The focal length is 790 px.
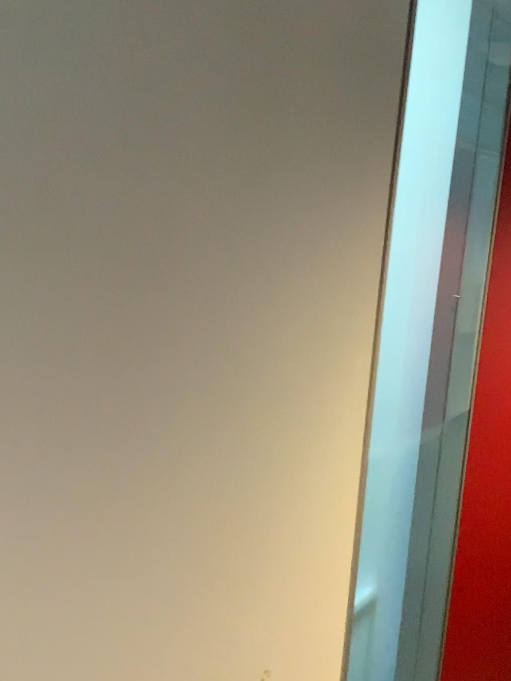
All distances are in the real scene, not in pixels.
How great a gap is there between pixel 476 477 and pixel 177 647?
3.22 ft

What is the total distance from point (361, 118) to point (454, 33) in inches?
21.4

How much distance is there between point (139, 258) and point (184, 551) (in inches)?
12.5

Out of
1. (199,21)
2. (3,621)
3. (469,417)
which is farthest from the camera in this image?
(469,417)

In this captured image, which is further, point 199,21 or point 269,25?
point 269,25

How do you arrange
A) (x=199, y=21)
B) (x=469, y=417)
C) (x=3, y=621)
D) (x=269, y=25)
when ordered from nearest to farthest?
1. (x=3, y=621)
2. (x=199, y=21)
3. (x=269, y=25)
4. (x=469, y=417)

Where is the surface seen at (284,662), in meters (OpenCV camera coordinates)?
(0.04, 0.42, 1.05)

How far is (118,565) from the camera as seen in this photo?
0.73m

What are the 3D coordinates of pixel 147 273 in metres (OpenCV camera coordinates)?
(-0.10, -0.06, 0.70)

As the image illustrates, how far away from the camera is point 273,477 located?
0.95 metres

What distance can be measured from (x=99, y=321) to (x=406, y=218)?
3.17 feet

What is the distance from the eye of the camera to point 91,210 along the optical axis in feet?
2.07

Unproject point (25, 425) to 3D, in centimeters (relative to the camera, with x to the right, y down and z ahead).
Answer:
(-18, 7, 61)

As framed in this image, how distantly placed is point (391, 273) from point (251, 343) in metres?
0.71

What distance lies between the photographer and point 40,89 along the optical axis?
0.57 metres

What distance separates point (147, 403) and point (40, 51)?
32cm

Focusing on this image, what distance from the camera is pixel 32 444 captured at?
0.62 metres

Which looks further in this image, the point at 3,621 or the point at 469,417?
the point at 469,417

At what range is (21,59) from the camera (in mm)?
549

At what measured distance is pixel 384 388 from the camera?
1.54m

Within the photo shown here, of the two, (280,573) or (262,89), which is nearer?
(262,89)

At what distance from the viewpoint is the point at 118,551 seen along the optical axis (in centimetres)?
73

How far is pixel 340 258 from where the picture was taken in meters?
1.00
